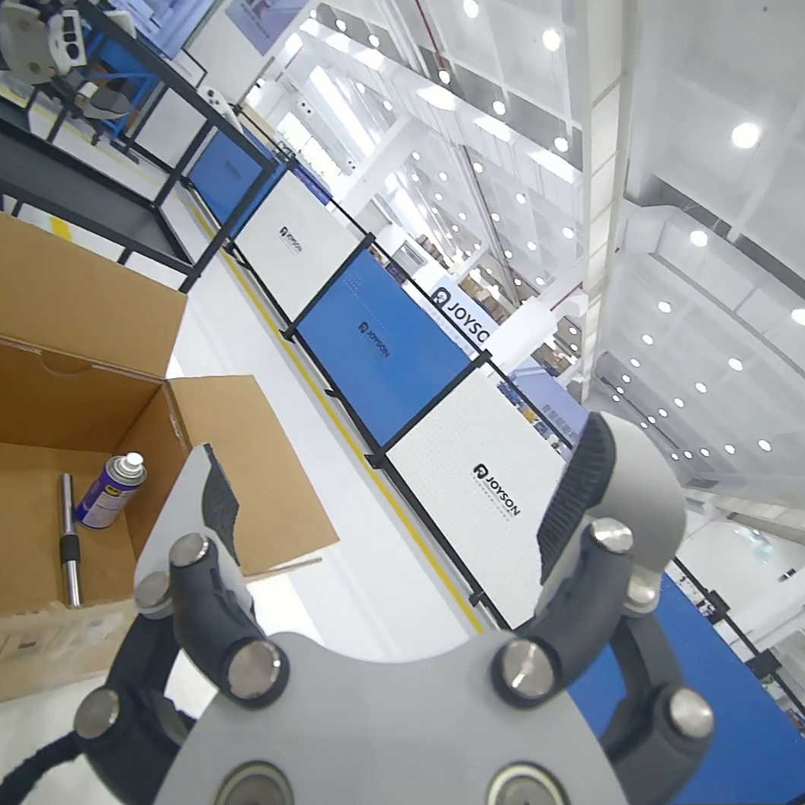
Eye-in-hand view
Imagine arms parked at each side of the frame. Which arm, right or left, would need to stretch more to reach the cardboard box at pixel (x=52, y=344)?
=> Right.
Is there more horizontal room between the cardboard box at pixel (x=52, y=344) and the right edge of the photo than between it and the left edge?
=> Yes.
